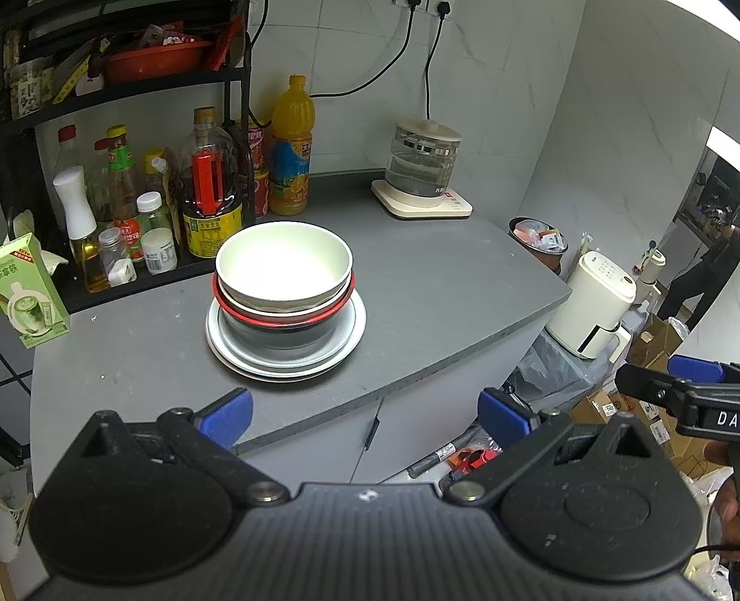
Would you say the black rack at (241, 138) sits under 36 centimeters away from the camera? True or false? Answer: false
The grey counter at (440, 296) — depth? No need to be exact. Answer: 57 centimeters
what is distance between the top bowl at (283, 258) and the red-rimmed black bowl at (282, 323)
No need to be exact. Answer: 11 centimeters
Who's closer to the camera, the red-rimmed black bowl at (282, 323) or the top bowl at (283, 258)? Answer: the red-rimmed black bowl
